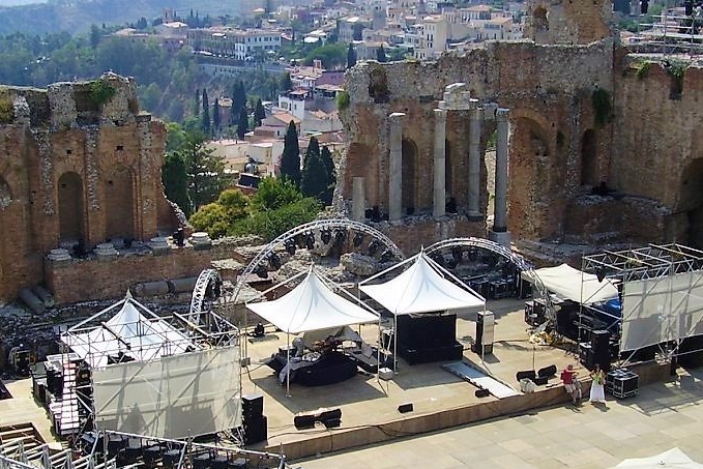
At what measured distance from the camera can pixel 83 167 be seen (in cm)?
3506

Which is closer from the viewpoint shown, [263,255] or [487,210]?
[263,255]

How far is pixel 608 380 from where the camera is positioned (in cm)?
3202

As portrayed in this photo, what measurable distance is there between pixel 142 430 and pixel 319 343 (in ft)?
25.5

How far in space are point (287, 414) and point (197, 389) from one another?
143 inches

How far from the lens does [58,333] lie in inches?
1274

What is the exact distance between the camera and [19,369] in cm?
3184

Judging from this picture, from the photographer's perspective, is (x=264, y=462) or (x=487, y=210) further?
(x=487, y=210)

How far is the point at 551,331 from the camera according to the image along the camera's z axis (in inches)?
1385

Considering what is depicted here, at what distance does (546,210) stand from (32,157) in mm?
19865

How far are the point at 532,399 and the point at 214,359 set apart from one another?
9289 mm

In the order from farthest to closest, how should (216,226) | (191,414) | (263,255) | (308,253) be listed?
(216,226) > (308,253) > (263,255) > (191,414)

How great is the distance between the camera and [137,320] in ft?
96.1

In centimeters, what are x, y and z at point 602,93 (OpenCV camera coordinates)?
(974, -548, 4466)

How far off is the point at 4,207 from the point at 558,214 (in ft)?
69.7

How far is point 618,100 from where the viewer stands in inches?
1767

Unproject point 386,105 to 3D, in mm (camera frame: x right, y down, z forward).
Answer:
(1256, -4626, 40718)

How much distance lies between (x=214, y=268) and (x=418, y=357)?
7.60 m

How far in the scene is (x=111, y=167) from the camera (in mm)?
35748

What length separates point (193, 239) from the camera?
36.6 metres

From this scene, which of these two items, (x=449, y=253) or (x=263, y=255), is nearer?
(x=263, y=255)

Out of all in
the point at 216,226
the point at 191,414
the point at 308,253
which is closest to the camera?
the point at 191,414

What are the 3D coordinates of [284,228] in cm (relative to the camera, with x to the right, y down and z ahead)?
(-359, -33, 6067)
